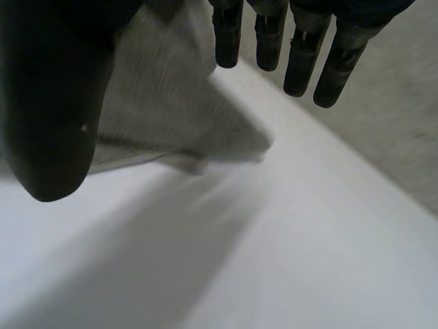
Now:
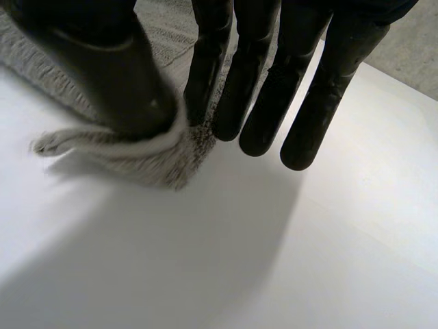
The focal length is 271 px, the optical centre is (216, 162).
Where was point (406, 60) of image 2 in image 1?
[427, 185]
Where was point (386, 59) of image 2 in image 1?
[406, 178]
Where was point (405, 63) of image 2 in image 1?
[425, 187]
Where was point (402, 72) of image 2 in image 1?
[421, 195]
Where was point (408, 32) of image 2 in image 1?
[432, 160]
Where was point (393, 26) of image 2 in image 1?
[418, 151]
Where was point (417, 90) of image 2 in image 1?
[433, 215]
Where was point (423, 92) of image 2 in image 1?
out of view
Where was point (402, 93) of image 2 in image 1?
[419, 224]
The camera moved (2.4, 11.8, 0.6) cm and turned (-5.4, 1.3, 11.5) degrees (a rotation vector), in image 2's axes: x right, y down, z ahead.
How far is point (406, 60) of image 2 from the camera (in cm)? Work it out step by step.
In image 1: (427, 185)
Lens distortion: small
Corrected for the turn = (427, 185) rotated by (5.4, -1.3, -11.5) degrees = (416, 118)
Disparity in y = 118 - 60 = 58 px
Pixels from centre = 118 - 162 = -44 px
Depth = (focal length * move down - pixels from centre * move ahead) / disparity = (271 * 11.8 - (-44) * 0.6) / 58 = (3197.8 - (-26.4)) / 58 = 3224.2 / 58 = 55.6 cm
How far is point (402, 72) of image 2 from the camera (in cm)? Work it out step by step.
In image 1: (421, 195)
Lens distortion: small
Corrected for the turn = (421, 195) rotated by (5.4, -1.3, -11.5) degrees = (411, 129)
Disparity in y = 129 - 72 = 57 px
Pixels from centre = 129 - 162 = -33 px
Depth = (focal length * move down - pixels from centre * move ahead) / disparity = (271 * 11.8 - (-33) * 0.6) / 57 = (3197.8 - (-19.8)) / 57 = 3217.6 / 57 = 56.4 cm
